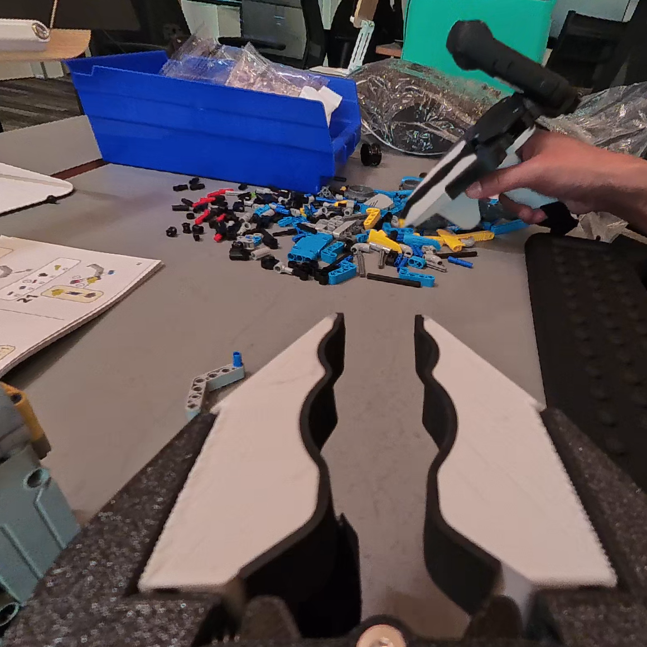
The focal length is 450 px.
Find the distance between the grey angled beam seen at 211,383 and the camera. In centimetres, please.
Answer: 26.3 centimetres.
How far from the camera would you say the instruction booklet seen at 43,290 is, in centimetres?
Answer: 34.5 centimetres.
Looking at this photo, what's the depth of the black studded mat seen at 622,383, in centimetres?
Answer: 25.1 centimetres.
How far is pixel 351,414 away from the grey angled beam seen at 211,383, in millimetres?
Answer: 80 millimetres.
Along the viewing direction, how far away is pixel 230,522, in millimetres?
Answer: 71 millimetres.
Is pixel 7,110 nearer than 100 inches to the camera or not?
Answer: No.
